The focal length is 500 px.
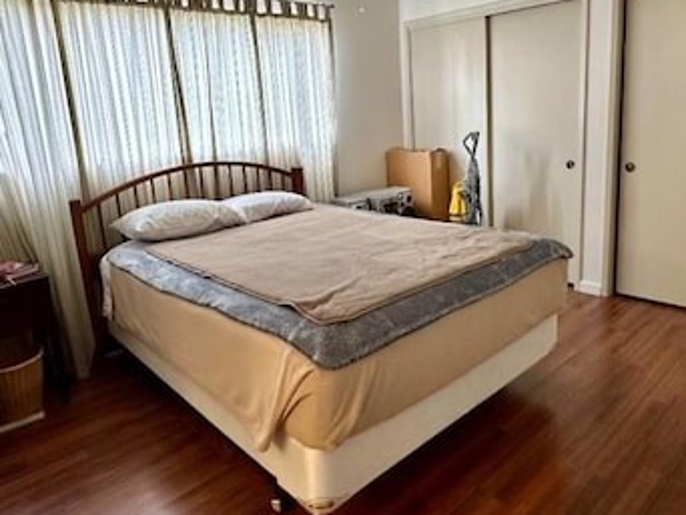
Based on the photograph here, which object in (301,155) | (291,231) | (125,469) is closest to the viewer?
(125,469)

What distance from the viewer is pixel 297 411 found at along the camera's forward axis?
157 centimetres

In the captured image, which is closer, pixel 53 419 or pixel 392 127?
pixel 53 419

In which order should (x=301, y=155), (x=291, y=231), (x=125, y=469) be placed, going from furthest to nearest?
(x=301, y=155) → (x=291, y=231) → (x=125, y=469)

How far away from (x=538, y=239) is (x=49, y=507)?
227 cm

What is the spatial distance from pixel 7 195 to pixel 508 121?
3.34 m

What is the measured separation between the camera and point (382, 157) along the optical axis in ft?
14.5

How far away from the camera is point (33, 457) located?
2.28m

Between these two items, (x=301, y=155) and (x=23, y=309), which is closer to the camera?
(x=23, y=309)

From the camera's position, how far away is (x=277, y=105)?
3563mm

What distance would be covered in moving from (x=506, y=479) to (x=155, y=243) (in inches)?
80.1

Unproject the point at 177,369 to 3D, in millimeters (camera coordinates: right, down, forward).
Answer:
(-737, 485, 2320)

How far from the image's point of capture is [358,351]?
1545mm

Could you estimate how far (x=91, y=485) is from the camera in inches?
82.4

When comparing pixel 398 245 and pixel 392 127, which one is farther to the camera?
pixel 392 127

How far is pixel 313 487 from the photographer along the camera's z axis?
5.37 ft

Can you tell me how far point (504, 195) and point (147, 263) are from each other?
110 inches

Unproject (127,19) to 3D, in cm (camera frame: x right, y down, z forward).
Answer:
(-125, -140, 281)

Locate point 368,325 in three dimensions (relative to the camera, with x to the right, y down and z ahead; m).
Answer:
(0.08, 0.21, 1.63)

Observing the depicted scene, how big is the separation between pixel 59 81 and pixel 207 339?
5.85 ft

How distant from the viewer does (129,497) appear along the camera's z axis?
201 centimetres

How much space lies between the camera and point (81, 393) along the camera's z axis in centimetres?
276

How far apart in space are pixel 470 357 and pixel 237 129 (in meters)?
2.27
